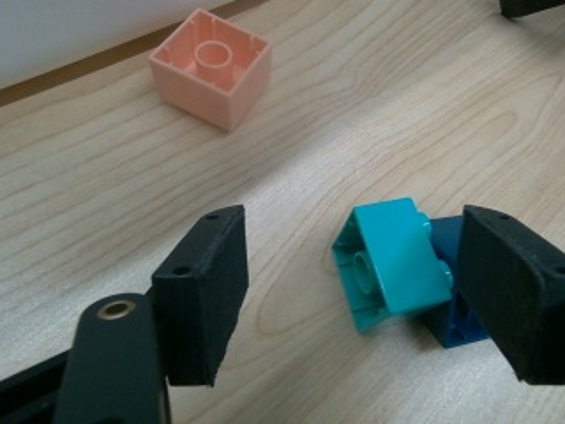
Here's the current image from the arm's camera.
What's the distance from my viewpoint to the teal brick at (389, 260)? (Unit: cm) ~10.1 cm.
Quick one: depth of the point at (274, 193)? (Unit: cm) ~14.2 cm.
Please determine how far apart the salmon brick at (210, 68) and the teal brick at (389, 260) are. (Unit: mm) ~90 mm.
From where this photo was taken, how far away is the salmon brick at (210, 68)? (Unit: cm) ~13.6 cm.
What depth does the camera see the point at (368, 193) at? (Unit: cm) ~14.6 cm.
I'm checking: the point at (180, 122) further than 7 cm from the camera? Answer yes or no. Yes.
